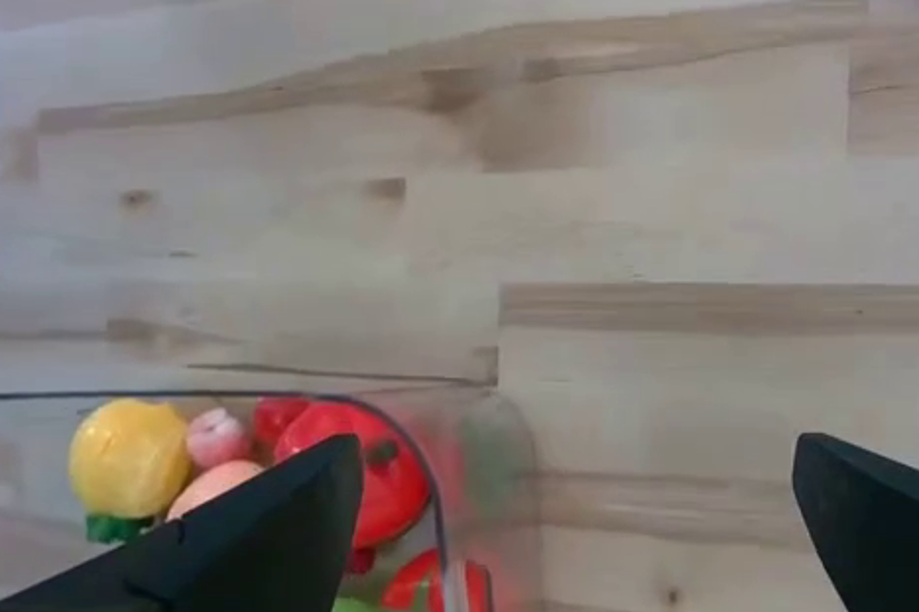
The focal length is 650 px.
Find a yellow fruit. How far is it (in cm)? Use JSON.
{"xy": [130, 455], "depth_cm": 27.7}
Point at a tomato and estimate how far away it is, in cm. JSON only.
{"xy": [396, 489], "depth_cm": 23.5}
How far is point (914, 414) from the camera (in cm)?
22.2
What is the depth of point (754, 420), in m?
0.24
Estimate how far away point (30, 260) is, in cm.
34.8
